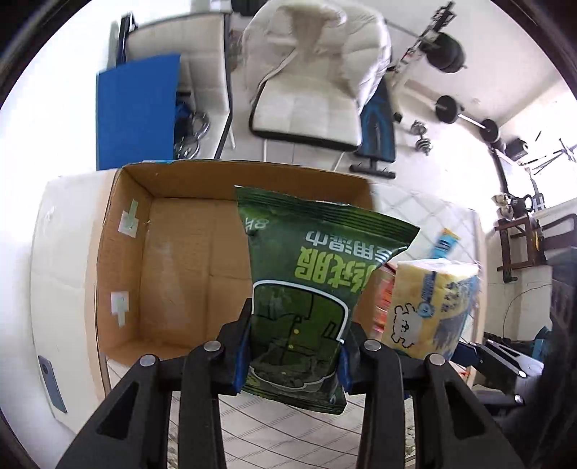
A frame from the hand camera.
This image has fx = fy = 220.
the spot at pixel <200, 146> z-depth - 25.6 in
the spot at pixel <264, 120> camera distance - 27.5 in
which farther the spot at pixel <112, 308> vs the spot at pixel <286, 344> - the spot at pixel <112, 308>
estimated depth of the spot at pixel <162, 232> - 11.6 in
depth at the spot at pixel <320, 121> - 28.6 in
